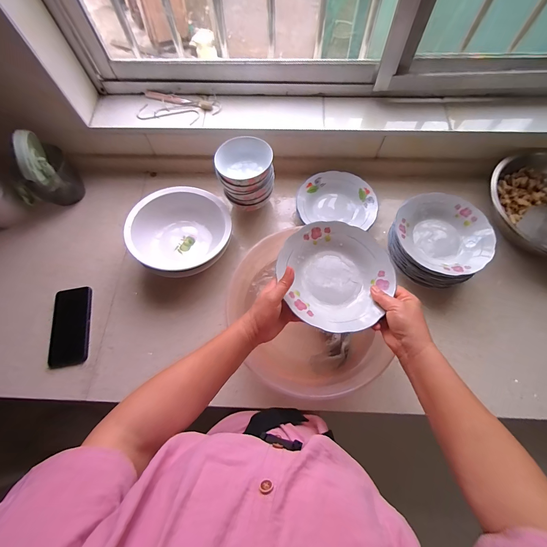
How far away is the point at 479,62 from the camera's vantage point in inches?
25.04

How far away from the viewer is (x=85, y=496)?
0.225 metres

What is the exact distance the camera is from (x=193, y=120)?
68.1 cm

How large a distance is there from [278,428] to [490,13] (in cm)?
97.0

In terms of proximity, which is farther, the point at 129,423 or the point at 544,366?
the point at 544,366

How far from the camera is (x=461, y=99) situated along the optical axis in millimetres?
669

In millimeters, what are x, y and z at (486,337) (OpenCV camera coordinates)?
(457, 138, 582)

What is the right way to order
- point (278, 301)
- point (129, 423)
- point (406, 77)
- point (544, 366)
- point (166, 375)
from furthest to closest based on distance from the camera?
1. point (406, 77)
2. point (544, 366)
3. point (278, 301)
4. point (166, 375)
5. point (129, 423)

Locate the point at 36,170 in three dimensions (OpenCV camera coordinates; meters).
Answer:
(-0.555, -0.241, 0.635)

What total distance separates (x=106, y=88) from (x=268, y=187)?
0.518 m

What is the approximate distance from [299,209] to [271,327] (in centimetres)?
35.6

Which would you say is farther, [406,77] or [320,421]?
[406,77]

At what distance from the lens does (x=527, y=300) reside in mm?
612

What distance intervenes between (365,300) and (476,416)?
201 millimetres

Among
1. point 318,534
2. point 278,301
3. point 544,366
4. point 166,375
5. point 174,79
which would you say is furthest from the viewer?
point 174,79

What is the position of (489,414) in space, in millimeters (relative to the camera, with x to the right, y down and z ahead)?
(251, 165, 315)

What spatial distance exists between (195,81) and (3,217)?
1.954 ft

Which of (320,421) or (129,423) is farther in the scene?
(320,421)

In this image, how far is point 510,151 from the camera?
648 mm

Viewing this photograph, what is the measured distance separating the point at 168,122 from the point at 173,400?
2.155 feet

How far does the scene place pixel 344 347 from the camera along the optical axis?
0.525 metres

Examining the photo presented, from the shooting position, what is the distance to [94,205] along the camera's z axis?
750 millimetres

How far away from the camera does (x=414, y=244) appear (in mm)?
587
